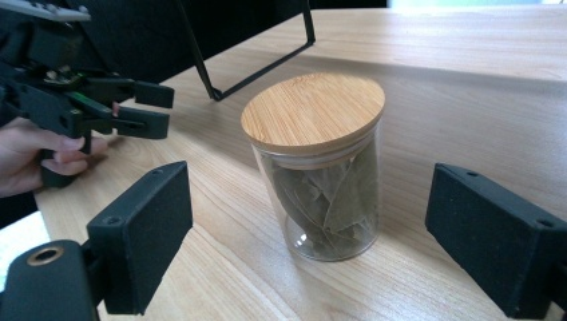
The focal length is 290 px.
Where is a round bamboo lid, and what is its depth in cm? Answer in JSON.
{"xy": [313, 114], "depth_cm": 12.8}
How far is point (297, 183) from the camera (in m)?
0.13
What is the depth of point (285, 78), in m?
0.39
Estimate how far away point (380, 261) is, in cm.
15.8
